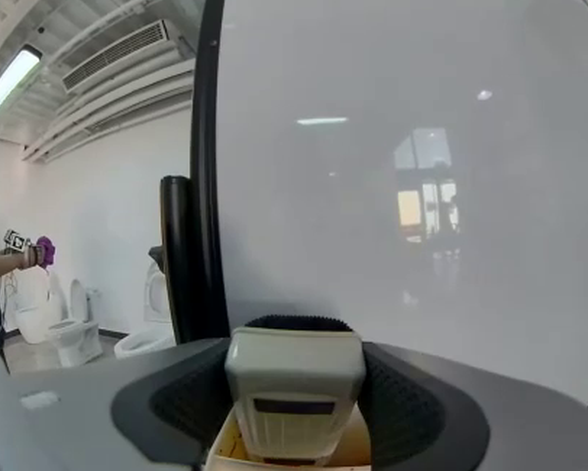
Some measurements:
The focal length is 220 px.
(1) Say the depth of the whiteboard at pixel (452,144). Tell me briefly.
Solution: About 129mm from the camera.
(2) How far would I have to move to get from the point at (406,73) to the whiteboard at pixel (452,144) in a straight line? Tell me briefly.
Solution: 63mm
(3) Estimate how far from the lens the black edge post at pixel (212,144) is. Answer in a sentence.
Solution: It's about 147mm away.
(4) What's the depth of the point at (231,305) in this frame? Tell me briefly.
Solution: Looks like 149mm.
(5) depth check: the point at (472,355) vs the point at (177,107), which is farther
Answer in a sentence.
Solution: The point at (177,107) is further.
